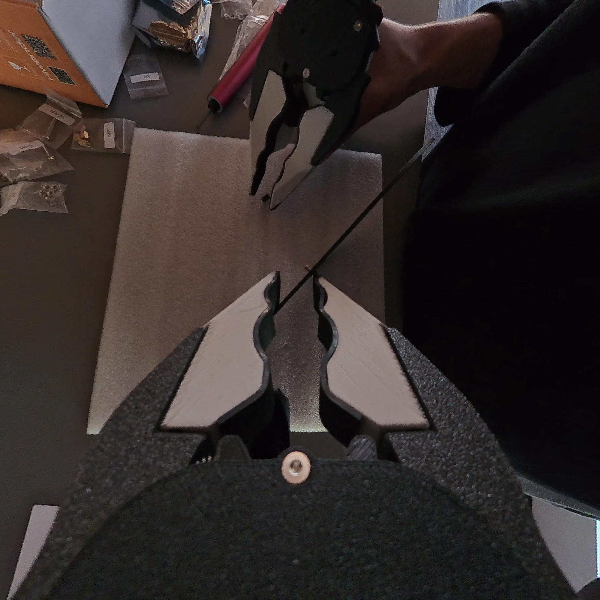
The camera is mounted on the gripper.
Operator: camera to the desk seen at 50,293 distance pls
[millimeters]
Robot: Around 247 mm
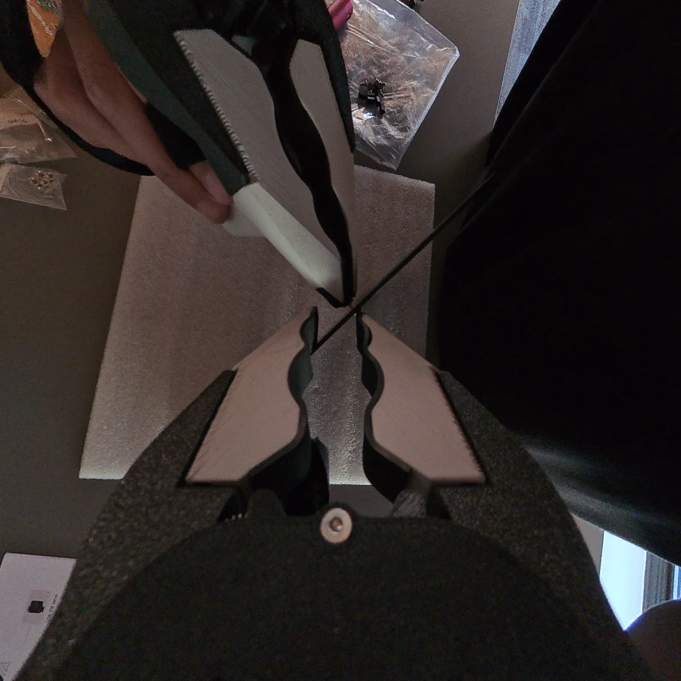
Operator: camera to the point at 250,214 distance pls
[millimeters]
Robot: Around 109 mm
